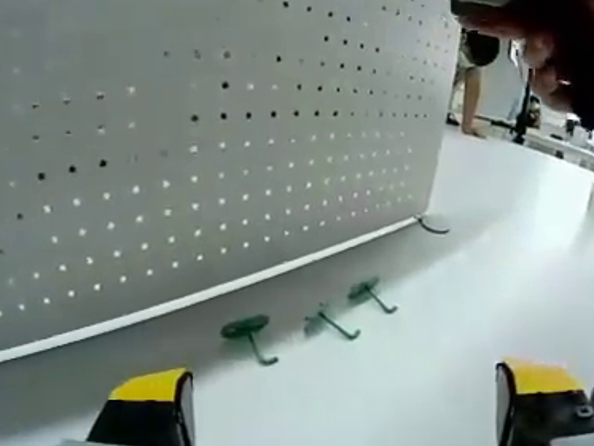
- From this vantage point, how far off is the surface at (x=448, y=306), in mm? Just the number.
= 342
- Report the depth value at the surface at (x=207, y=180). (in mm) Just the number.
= 286
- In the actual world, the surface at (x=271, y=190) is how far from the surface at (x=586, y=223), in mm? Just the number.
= 773
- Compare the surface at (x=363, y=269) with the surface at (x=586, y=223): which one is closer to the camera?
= surface at (x=363, y=269)
